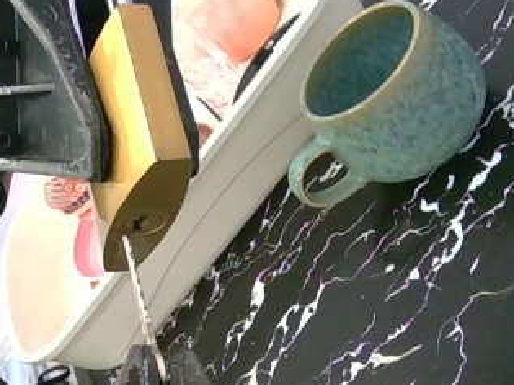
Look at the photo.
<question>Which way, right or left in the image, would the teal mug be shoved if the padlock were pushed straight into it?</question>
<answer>right</answer>
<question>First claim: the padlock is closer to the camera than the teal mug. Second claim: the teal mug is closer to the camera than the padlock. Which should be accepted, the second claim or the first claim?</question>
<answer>the first claim</answer>
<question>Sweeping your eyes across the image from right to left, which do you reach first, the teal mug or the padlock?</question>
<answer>the teal mug</answer>
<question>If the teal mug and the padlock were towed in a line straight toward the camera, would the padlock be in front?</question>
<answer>yes</answer>
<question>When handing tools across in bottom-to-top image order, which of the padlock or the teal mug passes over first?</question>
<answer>the padlock</answer>
